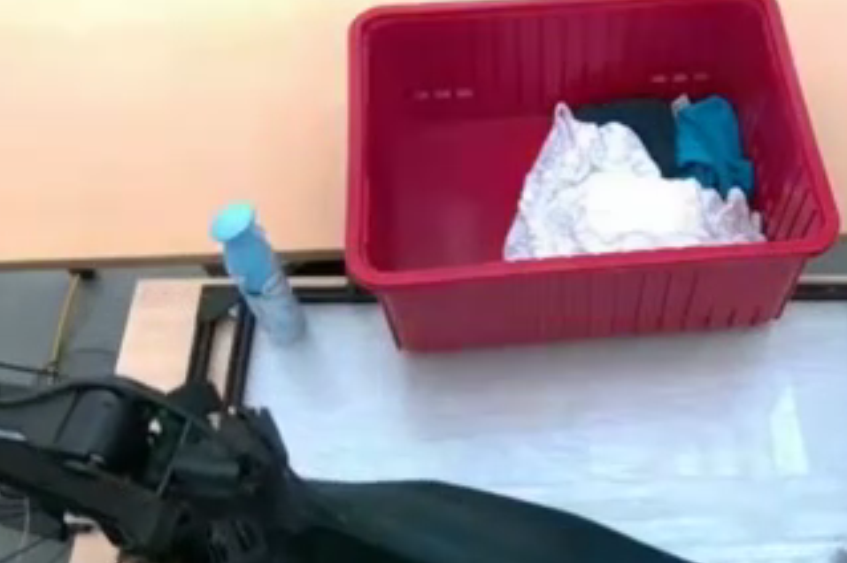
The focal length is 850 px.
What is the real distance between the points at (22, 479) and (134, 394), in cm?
26.5
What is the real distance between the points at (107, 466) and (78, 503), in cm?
26.9
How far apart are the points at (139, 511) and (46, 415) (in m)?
0.29
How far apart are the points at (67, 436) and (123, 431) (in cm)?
3.7
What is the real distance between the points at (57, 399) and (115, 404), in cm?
5.0
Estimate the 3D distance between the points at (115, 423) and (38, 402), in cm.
7.2
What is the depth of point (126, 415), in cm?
62.7
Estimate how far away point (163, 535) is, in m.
0.90
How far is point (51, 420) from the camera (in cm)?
62.5
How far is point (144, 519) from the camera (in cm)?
88.2
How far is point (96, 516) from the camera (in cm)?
85.9
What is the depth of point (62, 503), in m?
0.83
